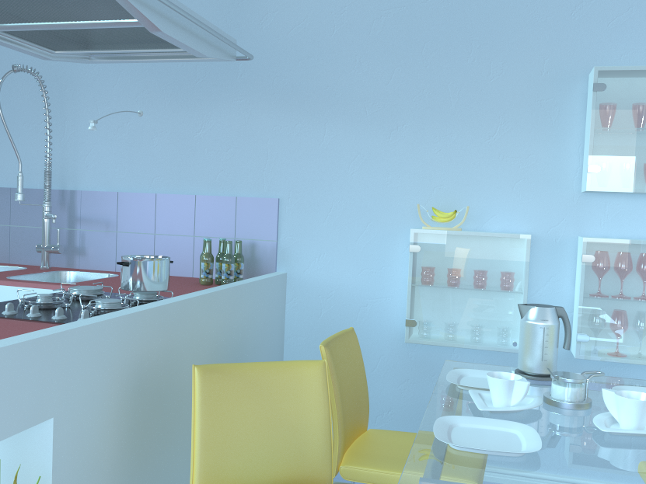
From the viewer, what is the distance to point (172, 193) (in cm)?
312

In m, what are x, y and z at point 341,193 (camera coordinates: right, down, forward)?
(0.08, -0.20, 2.93)

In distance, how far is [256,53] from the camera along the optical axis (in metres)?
3.00

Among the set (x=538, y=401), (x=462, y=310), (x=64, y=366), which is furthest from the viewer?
(x=462, y=310)

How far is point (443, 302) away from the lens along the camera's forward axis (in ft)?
8.79

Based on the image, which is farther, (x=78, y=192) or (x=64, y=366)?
(x=78, y=192)

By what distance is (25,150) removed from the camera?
10.9ft

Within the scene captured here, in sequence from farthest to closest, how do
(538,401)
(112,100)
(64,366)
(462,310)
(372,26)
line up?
(112,100) > (372,26) > (462,310) > (538,401) > (64,366)

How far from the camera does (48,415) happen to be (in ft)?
4.65

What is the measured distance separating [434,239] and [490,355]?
1.77 feet

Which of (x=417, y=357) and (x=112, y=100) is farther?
(x=112, y=100)

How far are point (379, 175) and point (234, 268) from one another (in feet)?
2.36

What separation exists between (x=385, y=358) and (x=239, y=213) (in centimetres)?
89

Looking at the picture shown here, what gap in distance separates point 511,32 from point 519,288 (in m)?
1.01

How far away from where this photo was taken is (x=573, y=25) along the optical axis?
2680 millimetres

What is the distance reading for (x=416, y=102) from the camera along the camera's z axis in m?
2.84

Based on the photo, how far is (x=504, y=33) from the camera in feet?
9.00

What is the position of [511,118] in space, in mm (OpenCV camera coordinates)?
(744, -489, 2748)

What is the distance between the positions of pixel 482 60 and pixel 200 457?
1933 mm

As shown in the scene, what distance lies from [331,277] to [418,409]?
657mm

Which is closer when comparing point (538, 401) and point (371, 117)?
point (538, 401)

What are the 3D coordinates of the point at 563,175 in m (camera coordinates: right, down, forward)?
(0.94, -0.26, 2.71)

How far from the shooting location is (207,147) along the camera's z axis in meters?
3.07
